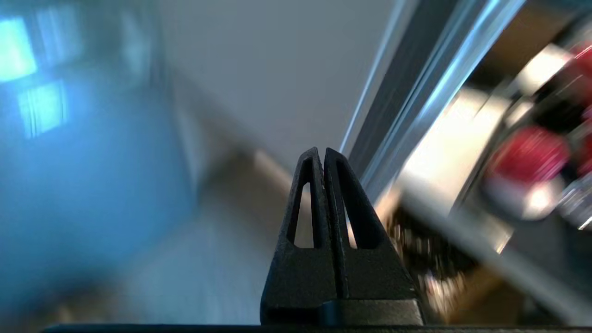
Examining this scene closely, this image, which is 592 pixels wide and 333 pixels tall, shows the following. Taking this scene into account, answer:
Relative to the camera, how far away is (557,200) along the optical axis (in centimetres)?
46.4

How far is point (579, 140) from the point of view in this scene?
482mm

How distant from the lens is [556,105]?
503 millimetres

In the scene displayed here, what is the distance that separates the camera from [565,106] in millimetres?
492
